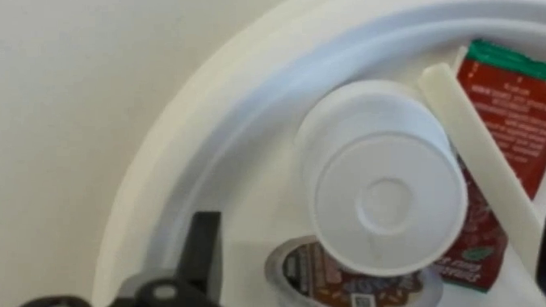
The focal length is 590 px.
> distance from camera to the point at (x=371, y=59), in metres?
0.173 m.
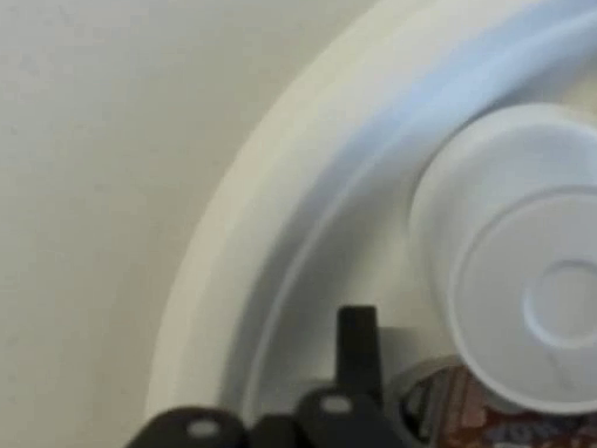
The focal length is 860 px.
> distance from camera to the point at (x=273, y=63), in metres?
0.171 m.
